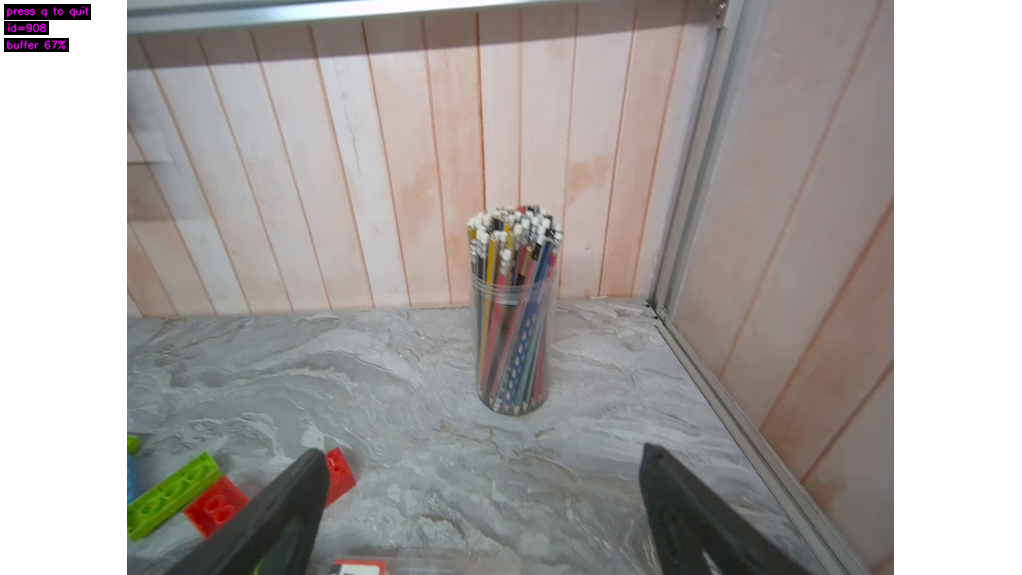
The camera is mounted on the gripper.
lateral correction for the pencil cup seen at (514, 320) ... right
